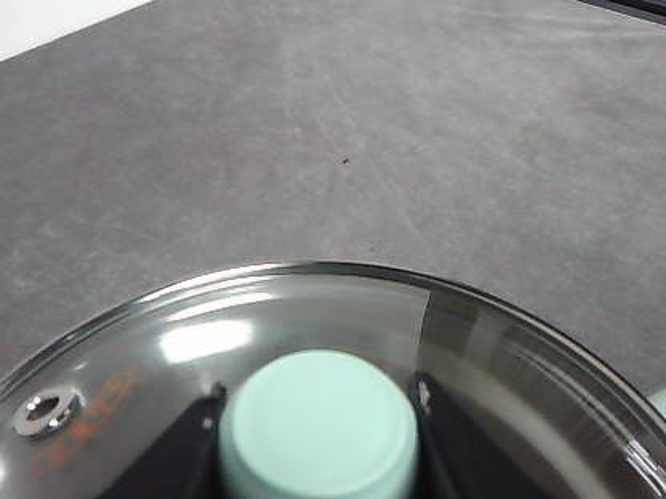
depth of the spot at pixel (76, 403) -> about 15.9 cm
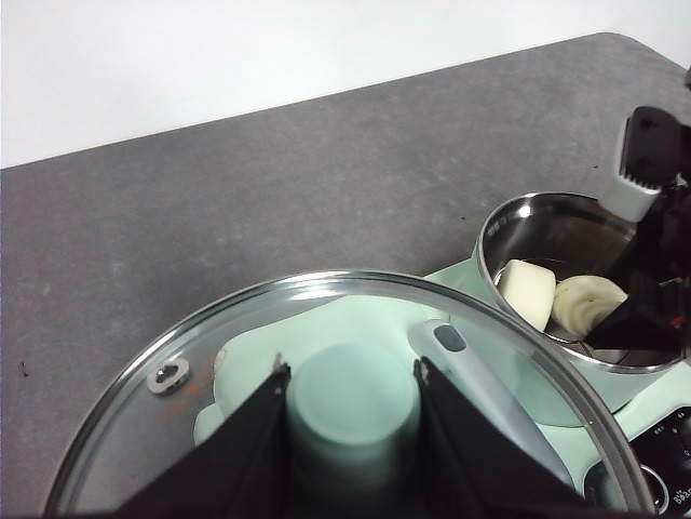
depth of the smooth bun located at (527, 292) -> about 35.2 cm
